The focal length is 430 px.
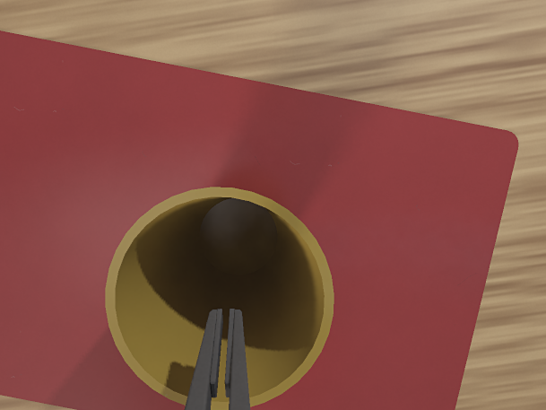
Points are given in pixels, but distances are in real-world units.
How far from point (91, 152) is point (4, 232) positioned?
0.225ft

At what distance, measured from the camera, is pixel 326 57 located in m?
0.236

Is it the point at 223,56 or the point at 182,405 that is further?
the point at 182,405

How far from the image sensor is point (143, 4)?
0.231 metres

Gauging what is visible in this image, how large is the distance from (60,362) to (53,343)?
0.041 feet

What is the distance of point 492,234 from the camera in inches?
9.82

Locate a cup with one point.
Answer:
(215, 274)

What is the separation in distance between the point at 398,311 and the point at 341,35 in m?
0.159

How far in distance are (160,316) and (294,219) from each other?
0.069 meters

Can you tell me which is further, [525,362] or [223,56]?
[525,362]

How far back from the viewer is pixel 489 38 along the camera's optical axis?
0.779 ft

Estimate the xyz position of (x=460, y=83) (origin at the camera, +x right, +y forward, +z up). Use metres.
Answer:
(0.103, 0.240, 0.067)

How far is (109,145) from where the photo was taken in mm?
238

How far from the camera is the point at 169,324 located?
165 millimetres

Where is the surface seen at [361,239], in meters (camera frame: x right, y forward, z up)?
(0.050, 0.248, -0.020)

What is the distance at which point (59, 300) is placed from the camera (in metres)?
0.247

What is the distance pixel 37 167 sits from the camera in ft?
0.783

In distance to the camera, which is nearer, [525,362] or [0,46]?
[0,46]
